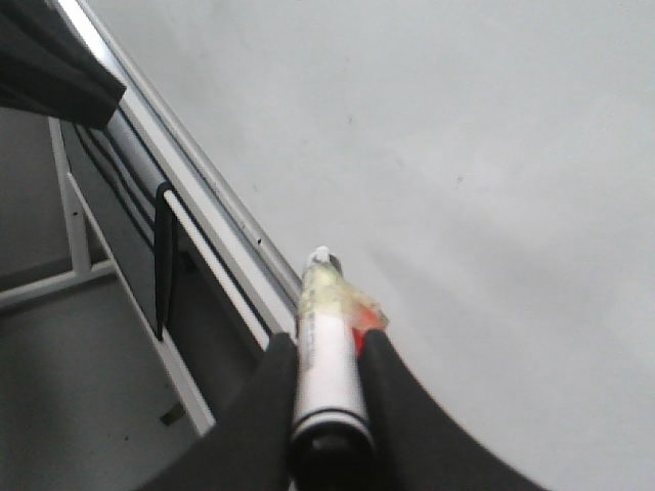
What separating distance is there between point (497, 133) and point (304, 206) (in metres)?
0.148

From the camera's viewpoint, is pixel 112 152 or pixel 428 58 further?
pixel 112 152

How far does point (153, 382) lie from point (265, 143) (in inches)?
39.48

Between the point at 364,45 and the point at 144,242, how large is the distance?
472 millimetres

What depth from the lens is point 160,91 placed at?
1.520 feet

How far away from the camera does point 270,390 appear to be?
0.086m

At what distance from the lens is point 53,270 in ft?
3.923

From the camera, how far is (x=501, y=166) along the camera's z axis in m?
0.193

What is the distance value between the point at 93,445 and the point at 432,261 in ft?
3.454

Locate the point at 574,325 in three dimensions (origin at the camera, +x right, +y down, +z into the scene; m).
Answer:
(0.090, 0.034, 0.187)

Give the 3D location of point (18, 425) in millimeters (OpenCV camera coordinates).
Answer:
(-638, 388, 1031)

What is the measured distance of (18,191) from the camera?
0.984 meters

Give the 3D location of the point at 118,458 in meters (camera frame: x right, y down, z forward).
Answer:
(-0.436, 0.457, 1.032)

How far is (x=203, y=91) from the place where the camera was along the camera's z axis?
388 millimetres

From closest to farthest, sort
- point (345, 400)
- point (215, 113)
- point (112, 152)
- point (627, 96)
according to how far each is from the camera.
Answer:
1. point (345, 400)
2. point (627, 96)
3. point (215, 113)
4. point (112, 152)

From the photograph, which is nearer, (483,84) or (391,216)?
(483,84)

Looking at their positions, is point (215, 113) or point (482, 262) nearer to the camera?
point (482, 262)

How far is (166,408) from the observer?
113.3cm

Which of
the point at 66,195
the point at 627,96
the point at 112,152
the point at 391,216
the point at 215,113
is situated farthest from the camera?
the point at 66,195

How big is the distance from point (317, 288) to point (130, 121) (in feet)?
1.751

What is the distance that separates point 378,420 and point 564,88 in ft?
0.446

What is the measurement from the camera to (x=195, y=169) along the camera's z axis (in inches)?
18.40

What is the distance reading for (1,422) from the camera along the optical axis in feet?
3.363
